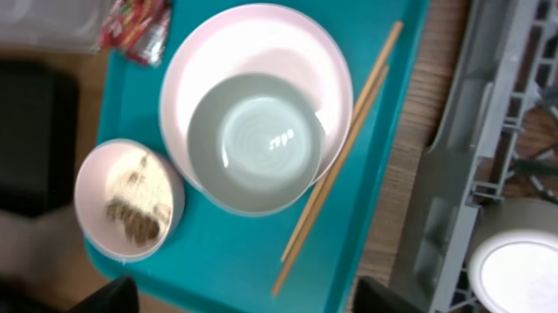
To grasp the plate seen at [261, 38], the jaws have to slide right.
To bring the jaws onto the plate seen at [261, 38] vertically in the wrist view, the gripper should travel 0.06m up.
Depth-wise, along the approach, the bowl seen at [254, 131] lies in front of the fingers by 0.23m.
In the gripper's forward direction, the gap from the tips to the plate seen at [261, 38] measures 0.26m.
